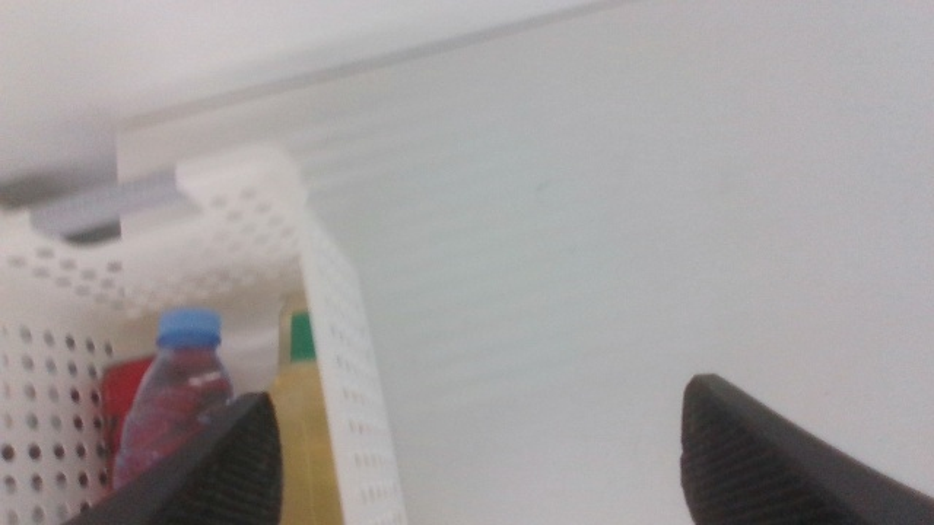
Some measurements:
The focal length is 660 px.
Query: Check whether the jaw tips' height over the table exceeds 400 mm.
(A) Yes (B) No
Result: (B) No
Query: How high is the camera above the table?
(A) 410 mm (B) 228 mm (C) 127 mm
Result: (A) 410 mm
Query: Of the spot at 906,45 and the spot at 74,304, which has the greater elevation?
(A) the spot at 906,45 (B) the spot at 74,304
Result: (B) the spot at 74,304
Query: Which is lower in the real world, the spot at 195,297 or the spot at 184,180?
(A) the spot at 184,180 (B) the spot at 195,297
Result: (B) the spot at 195,297
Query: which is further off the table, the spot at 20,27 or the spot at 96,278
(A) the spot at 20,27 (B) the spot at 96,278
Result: (A) the spot at 20,27
